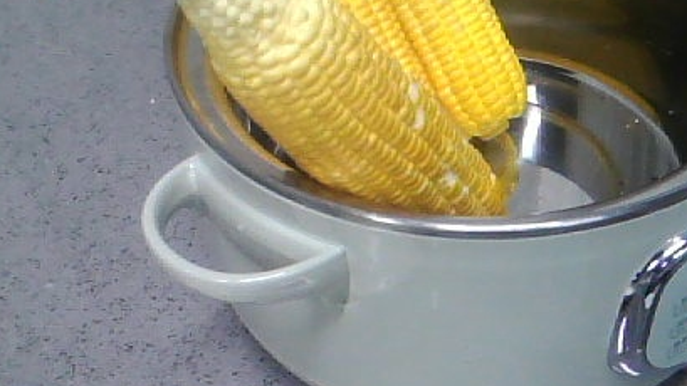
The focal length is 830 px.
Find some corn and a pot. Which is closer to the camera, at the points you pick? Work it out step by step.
Corn: at (294, 57), depth ≈ 21.9 cm
Pot: at (536, 318), depth ≈ 27.0 cm
Compare the depths: 21.9 < 27.0
Closer to the camera: corn
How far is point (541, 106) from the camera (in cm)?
40.6
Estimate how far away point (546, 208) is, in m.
0.390
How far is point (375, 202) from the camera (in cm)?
27.3
